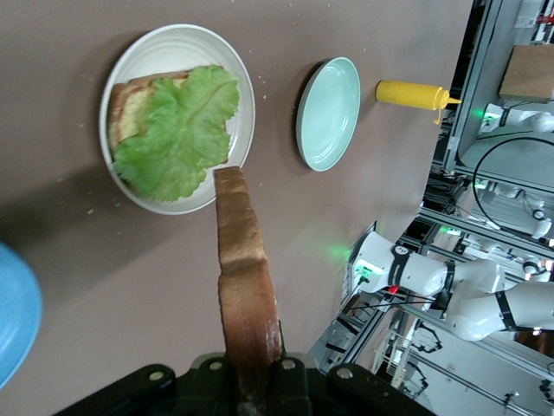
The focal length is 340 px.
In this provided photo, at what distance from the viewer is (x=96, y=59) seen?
29.6 cm

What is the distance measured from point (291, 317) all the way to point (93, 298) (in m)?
0.54

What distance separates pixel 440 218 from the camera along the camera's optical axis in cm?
179.9

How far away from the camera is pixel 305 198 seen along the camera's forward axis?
0.69m

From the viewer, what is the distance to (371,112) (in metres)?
0.82

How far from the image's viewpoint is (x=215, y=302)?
1.817 feet

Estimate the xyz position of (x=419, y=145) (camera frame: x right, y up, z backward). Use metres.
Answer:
(0.537, 0.256, -1.288)

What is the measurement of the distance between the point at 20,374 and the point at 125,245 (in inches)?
6.15

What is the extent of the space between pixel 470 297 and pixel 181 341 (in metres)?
0.77

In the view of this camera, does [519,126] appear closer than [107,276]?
No

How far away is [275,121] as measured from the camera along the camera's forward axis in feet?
1.73

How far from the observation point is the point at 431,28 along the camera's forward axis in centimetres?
96.9

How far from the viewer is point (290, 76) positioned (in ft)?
1.70

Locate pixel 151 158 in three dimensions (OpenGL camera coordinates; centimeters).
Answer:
(-12.6, 5.2, -32.8)

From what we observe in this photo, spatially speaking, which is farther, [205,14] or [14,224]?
[205,14]

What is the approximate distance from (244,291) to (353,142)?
0.72m

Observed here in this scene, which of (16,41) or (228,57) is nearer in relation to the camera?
(16,41)

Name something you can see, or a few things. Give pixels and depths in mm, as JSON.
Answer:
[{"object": "beige plate", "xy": [143, 52], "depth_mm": 311}, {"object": "yellow squeeze bottle", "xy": [411, 93], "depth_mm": 742}, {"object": "blue plate", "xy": [13, 312], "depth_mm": 296}, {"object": "mint-green plate", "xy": [329, 113], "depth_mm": 638}, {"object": "ruffled green lettuce leaf", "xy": [177, 130], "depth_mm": 335}]
